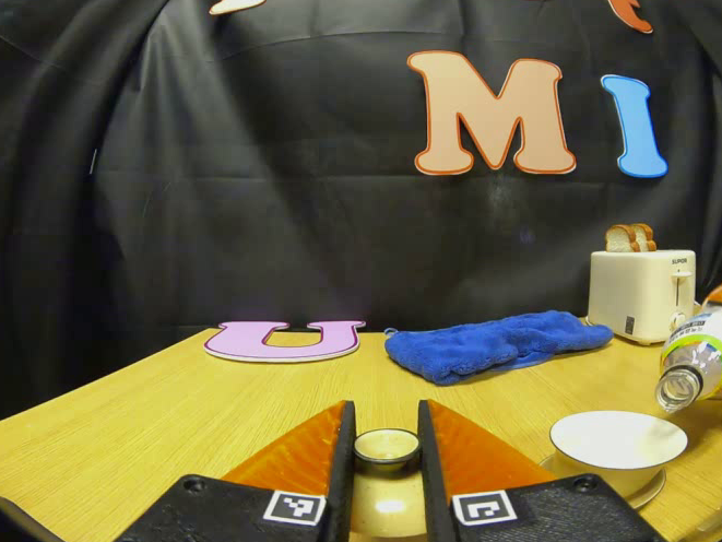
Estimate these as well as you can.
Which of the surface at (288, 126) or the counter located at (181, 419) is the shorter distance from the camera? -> counter located at (181, 419)
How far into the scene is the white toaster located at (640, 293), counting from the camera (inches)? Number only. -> 16.1
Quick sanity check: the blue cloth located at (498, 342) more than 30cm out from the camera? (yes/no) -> Yes
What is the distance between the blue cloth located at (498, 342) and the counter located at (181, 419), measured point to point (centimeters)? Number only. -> 38.5
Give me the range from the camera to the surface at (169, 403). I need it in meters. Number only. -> 0.317
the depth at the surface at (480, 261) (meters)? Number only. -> 0.672
